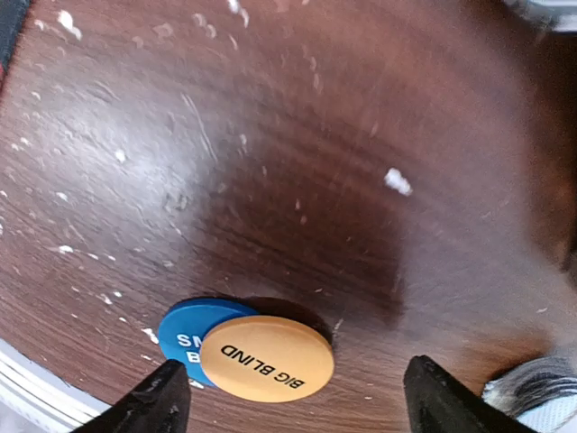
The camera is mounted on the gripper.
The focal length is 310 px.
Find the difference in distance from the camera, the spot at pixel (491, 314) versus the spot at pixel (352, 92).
32 millimetres
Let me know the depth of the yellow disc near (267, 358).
97 millimetres
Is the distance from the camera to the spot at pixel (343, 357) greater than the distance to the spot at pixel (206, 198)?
yes
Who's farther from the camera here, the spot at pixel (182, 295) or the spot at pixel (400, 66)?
the spot at pixel (182, 295)
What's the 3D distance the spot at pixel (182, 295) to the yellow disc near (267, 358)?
36 millimetres
